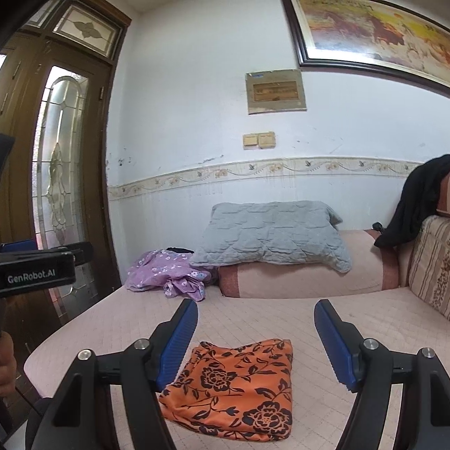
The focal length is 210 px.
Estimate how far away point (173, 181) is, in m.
1.188
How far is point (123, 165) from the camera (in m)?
1.218
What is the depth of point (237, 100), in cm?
102.7
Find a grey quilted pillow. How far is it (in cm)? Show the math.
Position in the image: (278, 232)
Edges: (204, 231), (340, 237)
Span in pixels = sqrt((340 - 204)^2 + (237 - 231)^2) = 136 px
Physical span: about 58.7 cm
Depth = focal length * physical span / span in pixels = 210 * 58.7 / 136 = 90.6 cm
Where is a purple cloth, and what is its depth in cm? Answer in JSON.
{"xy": [176, 281], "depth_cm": 83.4}
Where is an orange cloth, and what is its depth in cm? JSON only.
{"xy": [228, 393], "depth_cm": 33.8}
